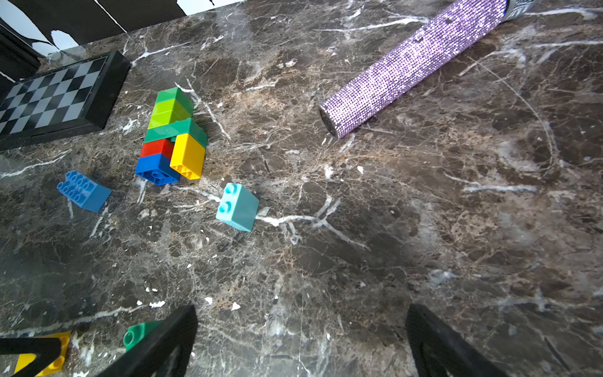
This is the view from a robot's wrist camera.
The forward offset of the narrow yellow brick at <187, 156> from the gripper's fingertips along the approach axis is 165 millimetres.
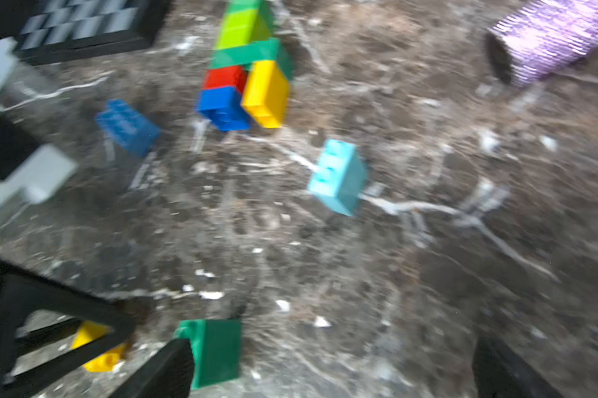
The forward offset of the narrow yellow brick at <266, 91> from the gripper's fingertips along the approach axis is 173 millimetres.
